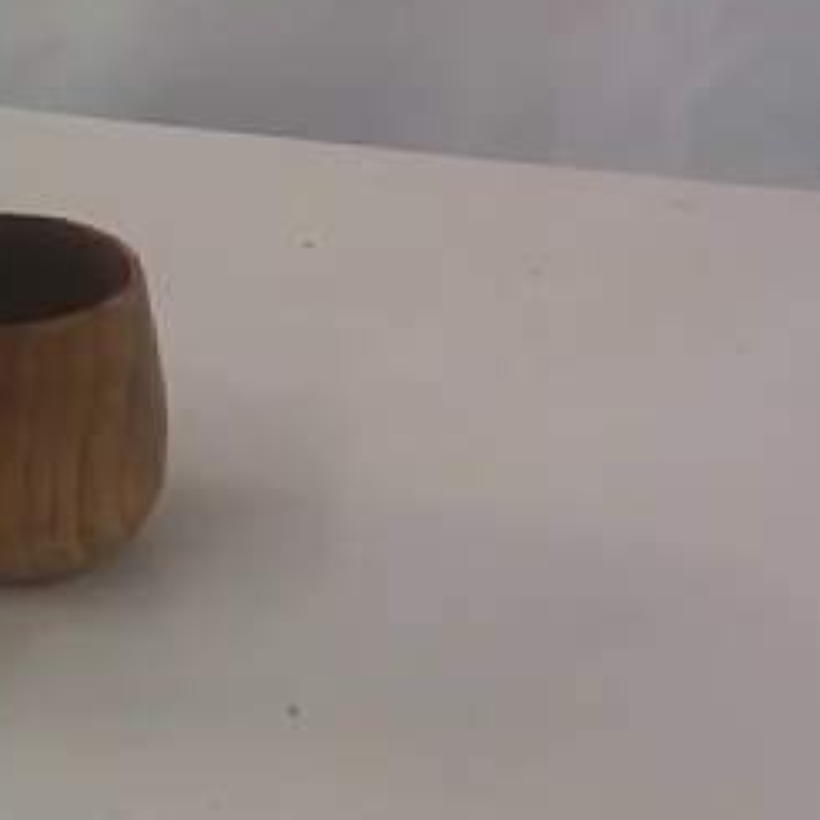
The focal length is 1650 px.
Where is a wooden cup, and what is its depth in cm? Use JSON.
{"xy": [8, 349], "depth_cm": 41.1}
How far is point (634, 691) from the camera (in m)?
0.440
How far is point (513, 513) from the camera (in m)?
0.508
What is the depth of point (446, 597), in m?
0.468
